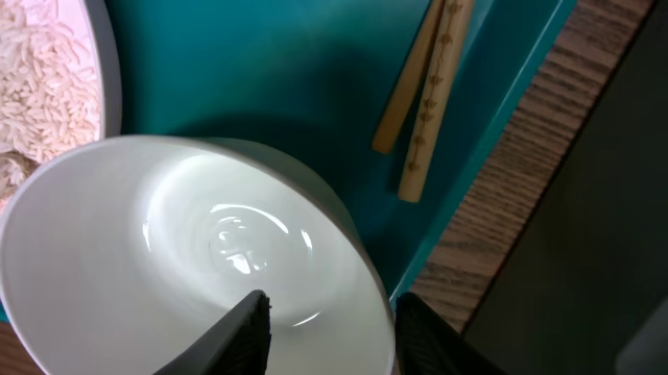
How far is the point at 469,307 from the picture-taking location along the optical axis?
14.5 centimetres

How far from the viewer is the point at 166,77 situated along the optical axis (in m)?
0.120

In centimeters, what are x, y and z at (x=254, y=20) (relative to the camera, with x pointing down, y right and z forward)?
(-5.4, -2.5, 11.0)

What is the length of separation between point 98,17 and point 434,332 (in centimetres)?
12.7

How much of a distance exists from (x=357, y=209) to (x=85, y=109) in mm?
105

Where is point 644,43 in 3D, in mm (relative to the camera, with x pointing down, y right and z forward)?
(-43, 94, 100)

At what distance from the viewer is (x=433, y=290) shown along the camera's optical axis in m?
0.144

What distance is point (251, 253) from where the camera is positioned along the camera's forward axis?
0.444 feet

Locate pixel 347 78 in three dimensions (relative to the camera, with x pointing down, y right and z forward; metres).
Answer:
(-0.036, 0.005, 0.114)

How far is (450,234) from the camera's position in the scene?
0.441 feet

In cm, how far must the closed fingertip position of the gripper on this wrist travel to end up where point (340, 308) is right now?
3.4

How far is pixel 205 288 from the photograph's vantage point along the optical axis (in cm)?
13.7

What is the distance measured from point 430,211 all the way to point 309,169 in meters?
0.045

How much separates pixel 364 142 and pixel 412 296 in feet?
0.183

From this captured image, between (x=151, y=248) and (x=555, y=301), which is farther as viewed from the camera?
(x=151, y=248)

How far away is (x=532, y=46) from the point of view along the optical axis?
9.3 centimetres

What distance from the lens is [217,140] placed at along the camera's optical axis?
0.388ft

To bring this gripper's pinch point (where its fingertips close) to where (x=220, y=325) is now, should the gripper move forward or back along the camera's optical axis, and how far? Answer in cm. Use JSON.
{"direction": "back", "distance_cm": 2.2}

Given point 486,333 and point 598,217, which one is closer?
point 598,217

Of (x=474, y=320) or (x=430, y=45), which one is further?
(x=474, y=320)

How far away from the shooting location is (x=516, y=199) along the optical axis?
4.97 inches

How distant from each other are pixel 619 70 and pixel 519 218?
5.7cm

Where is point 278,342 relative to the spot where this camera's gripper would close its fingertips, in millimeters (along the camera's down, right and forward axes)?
(29, -21, 43)

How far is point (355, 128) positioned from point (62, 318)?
4.56 inches

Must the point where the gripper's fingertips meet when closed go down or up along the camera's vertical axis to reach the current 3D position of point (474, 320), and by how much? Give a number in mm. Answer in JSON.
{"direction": "down", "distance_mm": 23}
